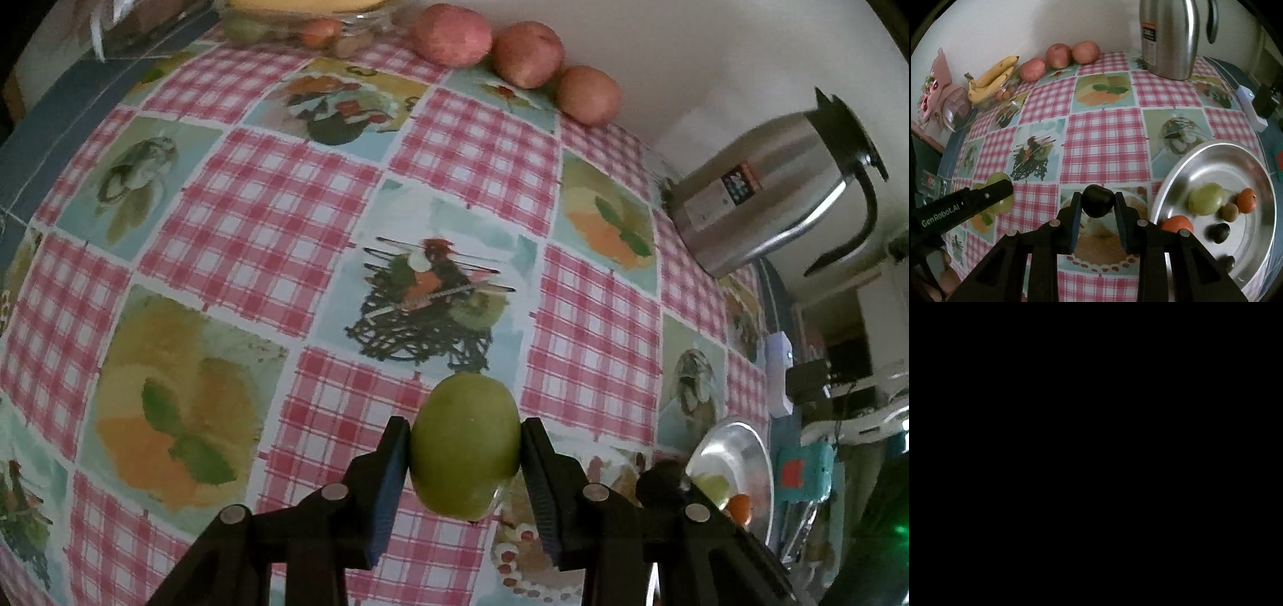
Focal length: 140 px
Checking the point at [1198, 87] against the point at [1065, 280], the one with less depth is the point at [1065, 280].
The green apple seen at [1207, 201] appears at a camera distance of 116 millimetres.
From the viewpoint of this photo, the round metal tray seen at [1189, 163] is 141 millimetres away.
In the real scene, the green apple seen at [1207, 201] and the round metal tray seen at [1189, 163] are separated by 50 millimetres, point to point.
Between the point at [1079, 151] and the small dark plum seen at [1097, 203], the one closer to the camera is the small dark plum seen at [1097, 203].
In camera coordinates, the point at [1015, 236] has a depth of 63 millimetres.
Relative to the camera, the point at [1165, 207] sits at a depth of 138 millimetres.
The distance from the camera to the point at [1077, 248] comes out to 156 millimetres.
